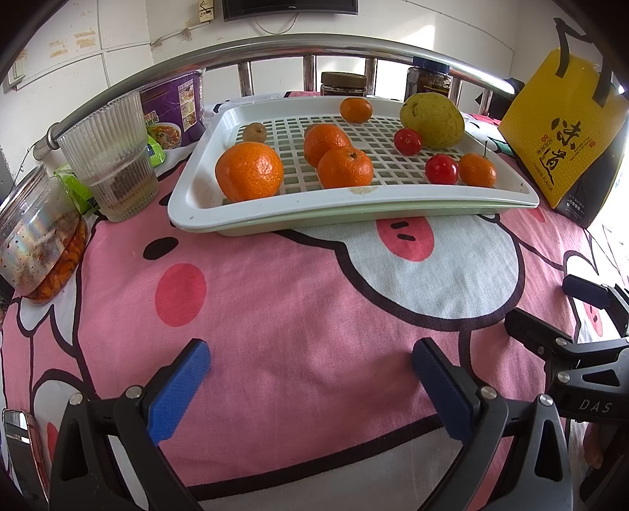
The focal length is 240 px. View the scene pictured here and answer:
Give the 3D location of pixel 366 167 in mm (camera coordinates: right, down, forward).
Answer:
(35, -66, 140)

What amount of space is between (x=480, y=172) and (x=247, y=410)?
9.42 inches

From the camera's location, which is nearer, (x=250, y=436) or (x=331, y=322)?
(x=250, y=436)

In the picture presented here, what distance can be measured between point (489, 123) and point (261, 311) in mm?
653

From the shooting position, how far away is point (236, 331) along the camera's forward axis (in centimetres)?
11.7

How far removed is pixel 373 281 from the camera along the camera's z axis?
135 millimetres

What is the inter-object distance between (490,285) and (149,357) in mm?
216

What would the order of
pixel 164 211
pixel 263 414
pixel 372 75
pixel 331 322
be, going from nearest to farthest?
pixel 263 414
pixel 331 322
pixel 164 211
pixel 372 75

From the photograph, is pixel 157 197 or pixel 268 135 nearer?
pixel 157 197

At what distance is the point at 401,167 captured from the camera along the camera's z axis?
7.59 inches

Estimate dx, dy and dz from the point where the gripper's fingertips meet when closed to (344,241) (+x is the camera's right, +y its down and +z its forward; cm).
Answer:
(2.2, -5.4, 2.3)

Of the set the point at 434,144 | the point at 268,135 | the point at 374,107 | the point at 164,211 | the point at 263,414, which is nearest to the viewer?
the point at 263,414

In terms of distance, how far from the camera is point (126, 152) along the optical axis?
139mm

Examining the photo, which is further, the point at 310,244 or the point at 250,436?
the point at 310,244

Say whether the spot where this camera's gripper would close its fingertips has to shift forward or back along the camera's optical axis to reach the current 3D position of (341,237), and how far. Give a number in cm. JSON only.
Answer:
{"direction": "forward", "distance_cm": 2.4}

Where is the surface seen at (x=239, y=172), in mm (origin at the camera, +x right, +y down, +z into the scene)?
(-41, -57, 127)

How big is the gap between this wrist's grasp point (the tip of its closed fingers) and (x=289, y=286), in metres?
0.029

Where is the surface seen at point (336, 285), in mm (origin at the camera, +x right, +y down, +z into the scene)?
(14, 8, 134)

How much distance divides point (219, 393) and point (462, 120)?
32.0 cm

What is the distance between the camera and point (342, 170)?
13.9cm

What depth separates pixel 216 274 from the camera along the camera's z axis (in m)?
0.138

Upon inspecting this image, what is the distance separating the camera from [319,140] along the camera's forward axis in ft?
0.521

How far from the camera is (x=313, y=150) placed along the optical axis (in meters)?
0.163

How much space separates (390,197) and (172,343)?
0.142 meters

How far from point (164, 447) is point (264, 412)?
0.187 feet

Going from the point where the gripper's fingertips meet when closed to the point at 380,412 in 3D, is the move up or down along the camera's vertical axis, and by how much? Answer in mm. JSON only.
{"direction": "down", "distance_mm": 29}

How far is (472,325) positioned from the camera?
116 mm
